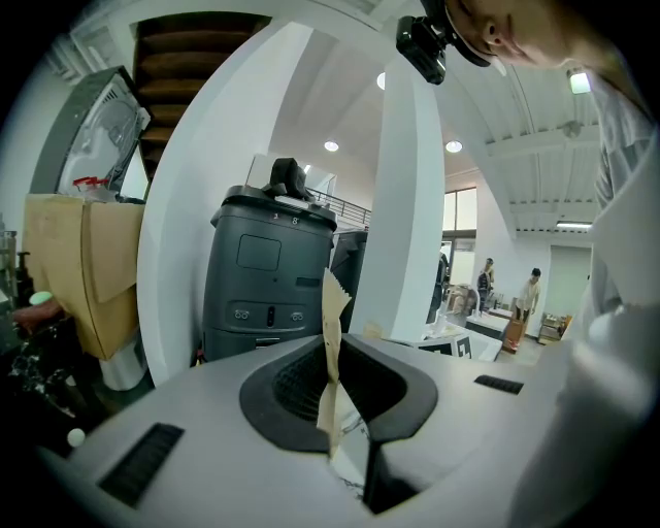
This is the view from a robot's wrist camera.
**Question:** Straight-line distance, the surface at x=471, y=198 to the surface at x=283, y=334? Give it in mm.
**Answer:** 6837

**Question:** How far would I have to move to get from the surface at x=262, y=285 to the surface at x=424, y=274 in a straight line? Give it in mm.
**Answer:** 610

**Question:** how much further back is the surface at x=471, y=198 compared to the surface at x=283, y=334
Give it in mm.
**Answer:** 3592

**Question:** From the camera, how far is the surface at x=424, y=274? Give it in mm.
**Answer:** 511

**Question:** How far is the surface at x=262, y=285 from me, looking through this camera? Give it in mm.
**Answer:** 575

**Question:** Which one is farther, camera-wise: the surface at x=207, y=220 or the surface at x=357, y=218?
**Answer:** surface at x=357, y=218

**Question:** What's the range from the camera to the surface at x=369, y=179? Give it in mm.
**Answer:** 6244

